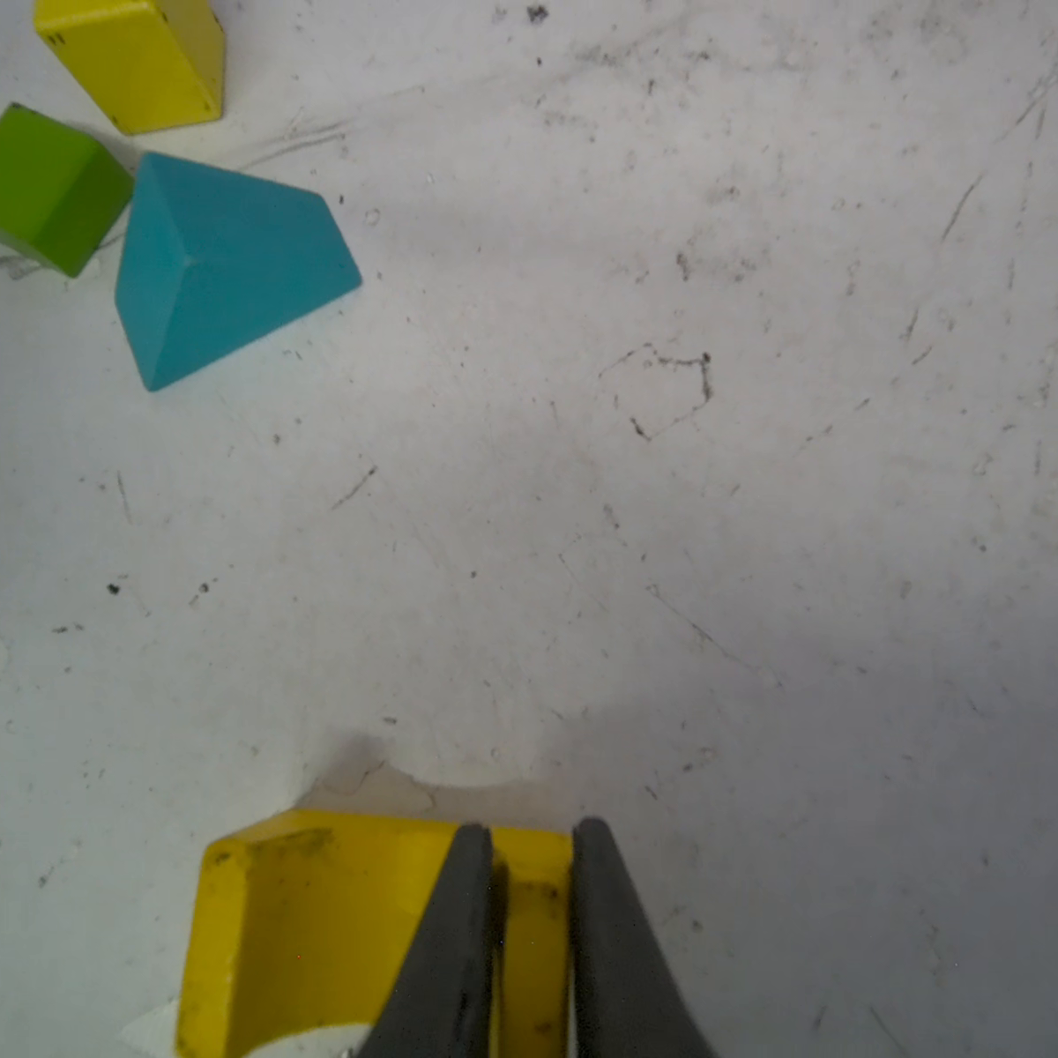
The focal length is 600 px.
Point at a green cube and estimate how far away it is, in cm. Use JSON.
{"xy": [40, 185], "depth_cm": 14.4}
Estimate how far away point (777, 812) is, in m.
0.115
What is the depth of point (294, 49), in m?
0.168
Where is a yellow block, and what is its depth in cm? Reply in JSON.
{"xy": [140, 49], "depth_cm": 14.4}
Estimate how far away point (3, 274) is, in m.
0.157
